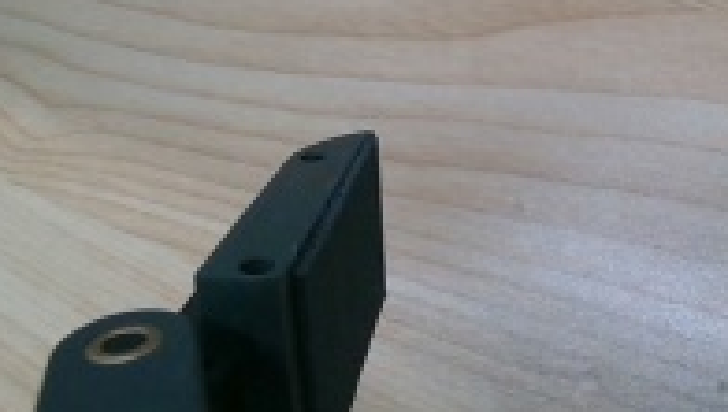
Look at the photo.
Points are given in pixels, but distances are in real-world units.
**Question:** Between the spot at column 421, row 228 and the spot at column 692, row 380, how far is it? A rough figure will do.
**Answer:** Approximately 0.05 m.

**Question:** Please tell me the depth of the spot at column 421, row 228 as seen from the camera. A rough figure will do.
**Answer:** Approximately 0.14 m.

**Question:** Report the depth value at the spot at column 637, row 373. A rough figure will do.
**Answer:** Approximately 0.12 m.

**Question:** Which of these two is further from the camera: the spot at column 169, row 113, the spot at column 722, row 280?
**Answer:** The spot at column 169, row 113.

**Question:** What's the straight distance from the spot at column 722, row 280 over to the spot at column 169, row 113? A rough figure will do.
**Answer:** Approximately 0.12 m.

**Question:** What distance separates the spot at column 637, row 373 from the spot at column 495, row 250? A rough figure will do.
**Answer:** Approximately 0.03 m.

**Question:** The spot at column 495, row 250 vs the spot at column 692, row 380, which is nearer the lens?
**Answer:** The spot at column 692, row 380.

